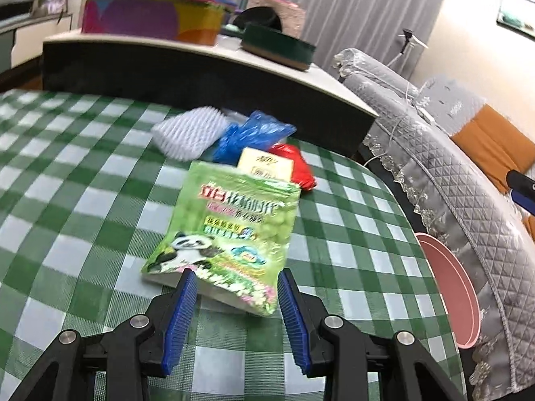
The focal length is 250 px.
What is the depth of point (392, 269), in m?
0.24
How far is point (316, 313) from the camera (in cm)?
8.3
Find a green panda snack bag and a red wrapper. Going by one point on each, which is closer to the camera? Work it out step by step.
Green panda snack bag: pixel (230, 225), depth ~ 19.9 cm
Red wrapper: pixel (302, 175), depth ~ 27.8 cm
Depths: 19.9 < 27.8
Closer to the camera: green panda snack bag
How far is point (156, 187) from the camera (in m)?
0.23
